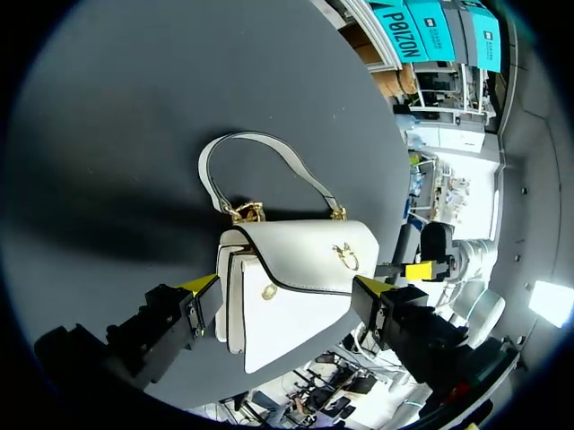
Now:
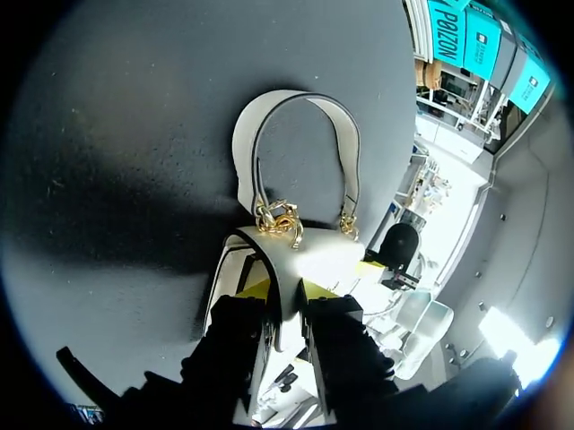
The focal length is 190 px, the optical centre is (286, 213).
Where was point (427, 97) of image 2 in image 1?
[419, 104]
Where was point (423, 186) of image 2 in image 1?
[443, 194]
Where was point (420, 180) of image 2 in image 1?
[438, 188]
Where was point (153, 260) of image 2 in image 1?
[186, 236]
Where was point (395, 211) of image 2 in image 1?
[421, 226]
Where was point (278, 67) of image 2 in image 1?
[244, 120]
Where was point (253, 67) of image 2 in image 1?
[230, 124]
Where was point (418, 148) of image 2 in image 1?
[427, 157]
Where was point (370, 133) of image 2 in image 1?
[338, 146]
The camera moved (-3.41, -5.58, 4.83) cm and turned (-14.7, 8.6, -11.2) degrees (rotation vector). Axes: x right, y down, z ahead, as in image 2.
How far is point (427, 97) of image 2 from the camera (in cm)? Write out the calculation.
Match in image 1: (419, 104)
Lens distortion: too large to triangulate
Estimated depth: about 238.0 cm
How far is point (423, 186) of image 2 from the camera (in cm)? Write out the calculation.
Match in image 1: (443, 194)
Lens distortion: too large to triangulate
Estimated depth: about 423.2 cm
